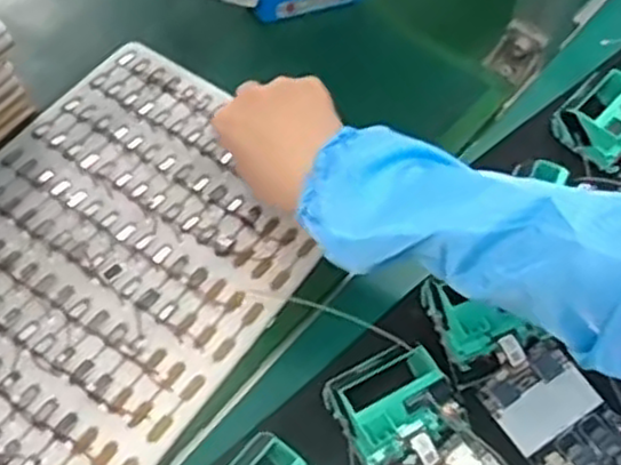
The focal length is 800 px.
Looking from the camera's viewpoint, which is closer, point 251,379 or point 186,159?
point 251,379

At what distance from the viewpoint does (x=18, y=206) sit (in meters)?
0.56

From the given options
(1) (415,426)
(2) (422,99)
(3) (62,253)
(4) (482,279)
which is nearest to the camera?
(4) (482,279)

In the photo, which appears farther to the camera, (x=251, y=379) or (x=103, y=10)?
(x=103, y=10)

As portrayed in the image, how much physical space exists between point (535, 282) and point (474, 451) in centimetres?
13.2

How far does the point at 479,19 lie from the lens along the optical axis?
0.74 meters

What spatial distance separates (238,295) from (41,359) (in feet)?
0.42

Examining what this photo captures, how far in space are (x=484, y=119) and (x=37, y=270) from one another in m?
0.36

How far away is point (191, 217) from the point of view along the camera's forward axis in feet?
1.83

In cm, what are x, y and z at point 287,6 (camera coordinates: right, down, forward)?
(-1.9, -19.3, 68.0)

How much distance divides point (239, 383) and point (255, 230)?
0.362 ft

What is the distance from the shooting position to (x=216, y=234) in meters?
0.55

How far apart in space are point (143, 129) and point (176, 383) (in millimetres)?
206

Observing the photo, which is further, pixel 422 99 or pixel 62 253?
pixel 422 99

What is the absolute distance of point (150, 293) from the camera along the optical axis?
0.53 m

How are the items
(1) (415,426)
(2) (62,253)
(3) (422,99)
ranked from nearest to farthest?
(1) (415,426), (2) (62,253), (3) (422,99)

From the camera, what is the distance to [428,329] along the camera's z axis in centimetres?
54.2

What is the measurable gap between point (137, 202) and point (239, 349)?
5.26 inches

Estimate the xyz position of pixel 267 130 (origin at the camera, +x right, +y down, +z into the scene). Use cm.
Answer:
(-2.7, -6.3, 49.4)

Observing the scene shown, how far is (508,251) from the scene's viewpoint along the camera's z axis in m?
0.41

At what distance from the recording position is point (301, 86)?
0.50 meters

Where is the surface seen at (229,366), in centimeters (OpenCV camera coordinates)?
(-5.1, 8.5, 50.6)

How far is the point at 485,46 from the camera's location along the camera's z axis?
0.73 m
